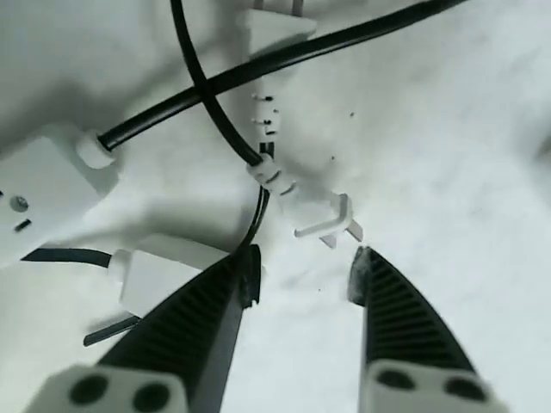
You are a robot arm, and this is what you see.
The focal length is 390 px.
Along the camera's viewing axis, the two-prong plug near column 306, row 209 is 13.1 cm out.
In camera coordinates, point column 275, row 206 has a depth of 14.8 cm.
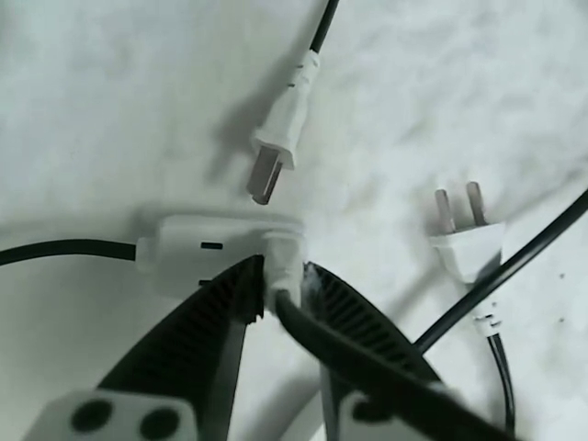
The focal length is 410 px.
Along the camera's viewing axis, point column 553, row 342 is 15.1 cm out.
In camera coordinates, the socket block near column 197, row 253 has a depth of 13.6 cm.
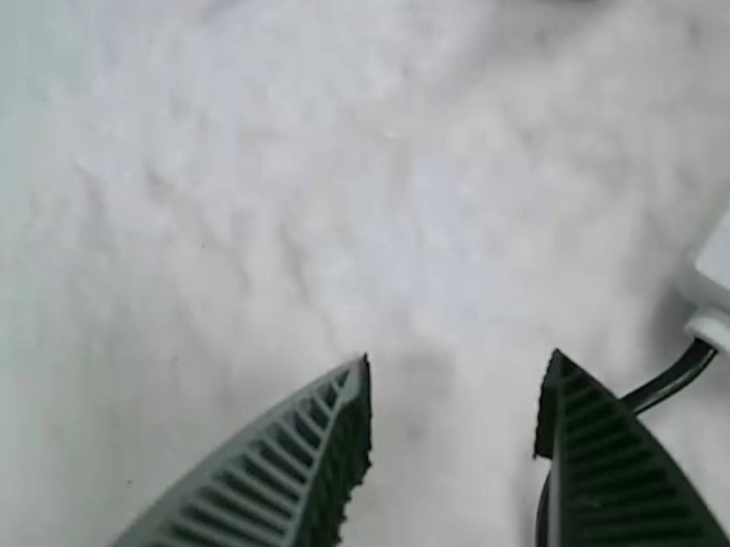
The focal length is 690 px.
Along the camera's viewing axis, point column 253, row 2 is 21.4 cm out.
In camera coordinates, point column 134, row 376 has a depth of 19.4 cm.
